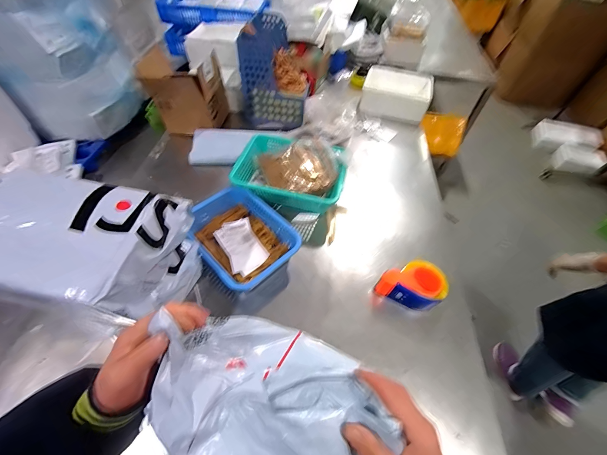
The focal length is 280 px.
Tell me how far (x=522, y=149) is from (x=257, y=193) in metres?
2.284

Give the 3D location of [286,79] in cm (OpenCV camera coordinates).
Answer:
(-6.5, -57.6, 107.9)

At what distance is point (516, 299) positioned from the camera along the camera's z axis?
131.9 cm

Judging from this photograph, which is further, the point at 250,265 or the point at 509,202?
the point at 509,202

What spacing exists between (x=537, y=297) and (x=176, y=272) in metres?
1.478

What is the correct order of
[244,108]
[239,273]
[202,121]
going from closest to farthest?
[239,273]
[202,121]
[244,108]

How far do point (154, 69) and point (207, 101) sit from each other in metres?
0.291

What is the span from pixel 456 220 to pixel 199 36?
5.655 ft

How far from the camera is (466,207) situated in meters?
1.854

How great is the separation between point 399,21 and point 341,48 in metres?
0.370

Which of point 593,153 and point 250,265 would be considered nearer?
point 250,265

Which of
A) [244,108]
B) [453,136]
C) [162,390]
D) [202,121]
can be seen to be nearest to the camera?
[162,390]

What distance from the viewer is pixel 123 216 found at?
558mm

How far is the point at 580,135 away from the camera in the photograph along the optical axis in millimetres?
2037

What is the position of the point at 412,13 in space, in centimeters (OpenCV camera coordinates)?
(55.2, -108.7, 140.4)

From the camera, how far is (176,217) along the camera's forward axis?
0.590 meters

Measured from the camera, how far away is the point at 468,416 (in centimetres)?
58.5

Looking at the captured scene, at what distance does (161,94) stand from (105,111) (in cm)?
132.7

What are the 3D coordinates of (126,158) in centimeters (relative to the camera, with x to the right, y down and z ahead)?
(-127.9, -50.1, 199.9)

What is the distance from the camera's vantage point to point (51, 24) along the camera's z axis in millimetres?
1550

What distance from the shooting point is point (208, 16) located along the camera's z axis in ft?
5.072

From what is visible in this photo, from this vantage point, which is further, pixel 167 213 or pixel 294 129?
pixel 294 129

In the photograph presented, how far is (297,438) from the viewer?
0.268m
